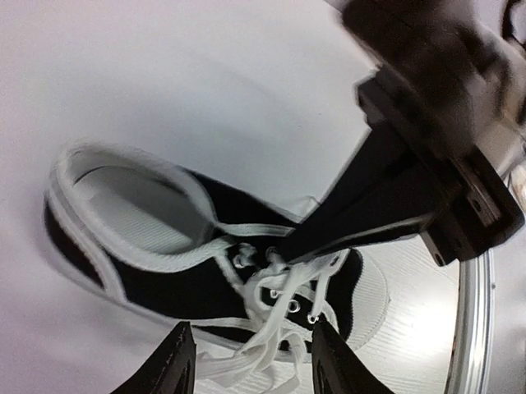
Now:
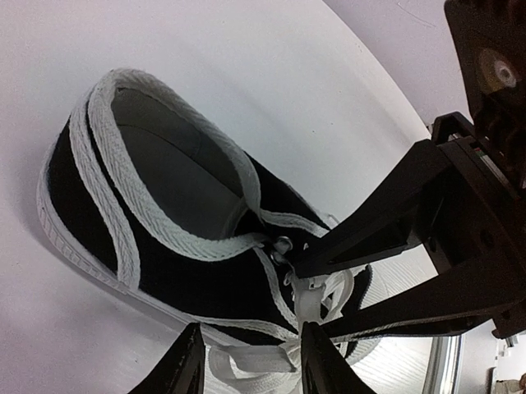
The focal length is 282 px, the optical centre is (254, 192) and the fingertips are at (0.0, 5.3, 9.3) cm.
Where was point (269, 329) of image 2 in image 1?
[246, 325]
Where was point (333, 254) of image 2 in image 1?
[300, 251]
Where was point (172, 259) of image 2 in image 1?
[143, 275]
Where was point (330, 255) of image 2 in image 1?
[298, 252]
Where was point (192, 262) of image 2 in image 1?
[160, 274]
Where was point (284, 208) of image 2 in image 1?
[240, 219]
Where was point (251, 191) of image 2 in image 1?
[206, 209]
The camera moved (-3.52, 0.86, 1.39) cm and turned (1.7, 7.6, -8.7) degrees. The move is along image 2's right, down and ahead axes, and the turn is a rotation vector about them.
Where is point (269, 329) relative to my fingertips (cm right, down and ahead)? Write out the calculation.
Same point in image 1: (246, 325)
Lens distortion: large, but it has little effect on this depth
Without the rotation = (246, 325) rotated by (-1.7, -7.6, 8.7) degrees = (186, 332)
Disparity in x = 186 - 269 = -83 px
Pixels from centre = 186 - 254 = -68 px
Depth = (focal length * move right - pixels from centre * move ahead) / disparity = (282 * (-3.52) - (-68) * 1.39) / (-83) = (-992.64 - (-94.52)) / (-83) = -898.12 / (-83) = 10.8 cm
Right of the camera ≈ 0.6 cm
Down from the camera ≈ 5.7 cm
From the fingertips = (right, down, depth) - fingertips = (0.6, 5.7, 10.8) - (0.0, 5.3, 9.3) = (0.6, 0.4, 1.5) cm
If I closed now, would that point be between the fingertips? maybe
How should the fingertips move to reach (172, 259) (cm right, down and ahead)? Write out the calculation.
Same point in image 1: (143, 275)
Lens distortion: too large to triangulate
Depth by eye ≈ 9.2 cm
Right of the camera ≈ -2.8 cm
Down from the camera ≈ 2.3 cm
From the fingertips = (right, down, depth) - fingertips = (-2.8, 2.3, 9.2) - (0.0, 5.3, 9.3) = (-2.8, -3.0, -0.1) cm
If I closed now, would that point be between the fingertips? no
